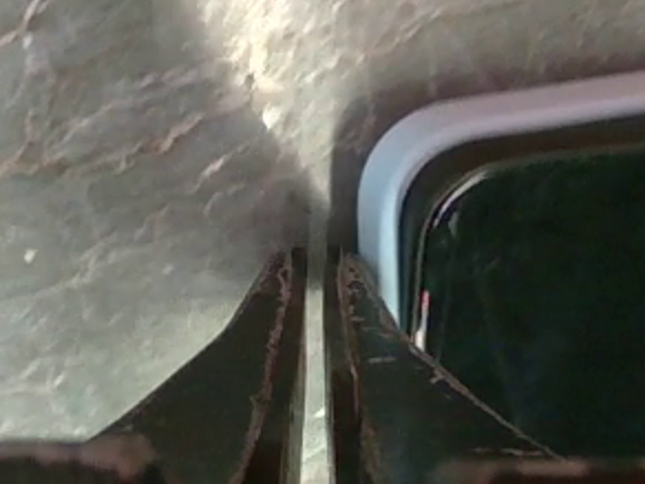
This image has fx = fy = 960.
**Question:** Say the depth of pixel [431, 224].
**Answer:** 13.7 cm

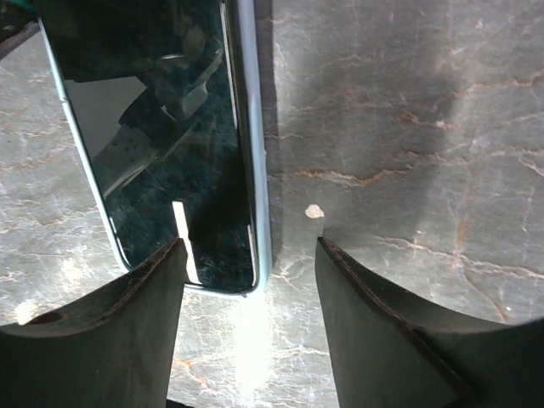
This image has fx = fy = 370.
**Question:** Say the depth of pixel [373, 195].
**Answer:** 13.9 cm

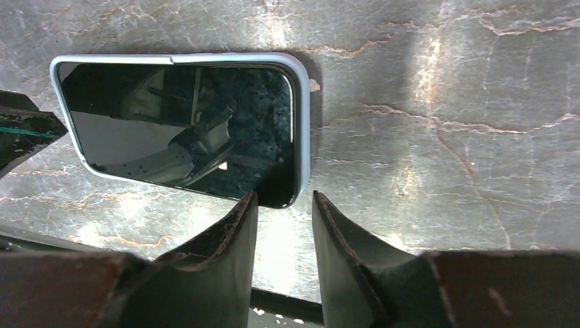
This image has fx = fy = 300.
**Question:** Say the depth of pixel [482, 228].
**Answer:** 14.8 cm

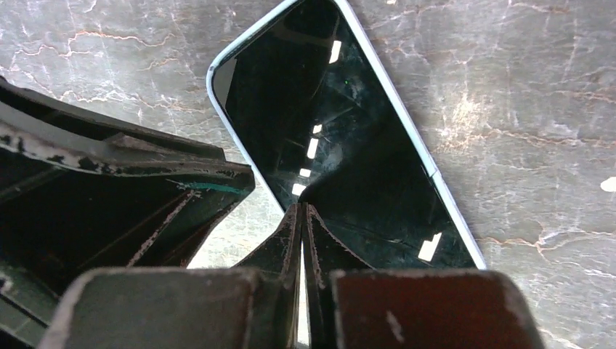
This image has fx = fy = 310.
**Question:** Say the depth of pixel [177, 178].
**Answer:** 10.3 cm

